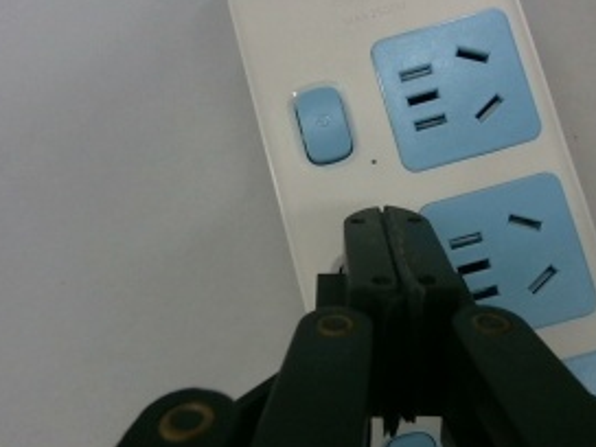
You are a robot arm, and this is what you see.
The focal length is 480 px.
**Give the depth of the strip located at (377, 167) relative to the camera. (in mm)**
about 115 mm

**distance from camera to the point at (371, 110) in mm?**
about 116 mm

**please estimate depth for the point at (123, 121)
(in mm)**
about 157 mm

**From the camera, how far is the point at (345, 49) in mm?**
about 119 mm

**For this image, determine the depth of the point at (106, 314). (in mm)**
about 152 mm

**How far is the point at (27, 141) from me, looking through this camera in mm?**
about 162 mm

**depth from camera for the point at (371, 220)
(in mm)**
about 97 mm

